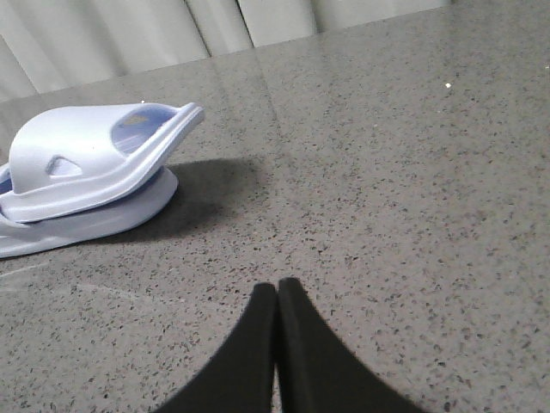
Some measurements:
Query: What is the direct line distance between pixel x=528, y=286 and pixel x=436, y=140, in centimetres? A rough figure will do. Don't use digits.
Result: fourteen centimetres
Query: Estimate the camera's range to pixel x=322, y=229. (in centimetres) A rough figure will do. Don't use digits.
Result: twenty-seven centimetres
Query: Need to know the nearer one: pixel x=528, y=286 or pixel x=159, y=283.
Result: pixel x=528, y=286
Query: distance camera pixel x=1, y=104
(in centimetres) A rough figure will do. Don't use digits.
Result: eighty-two centimetres
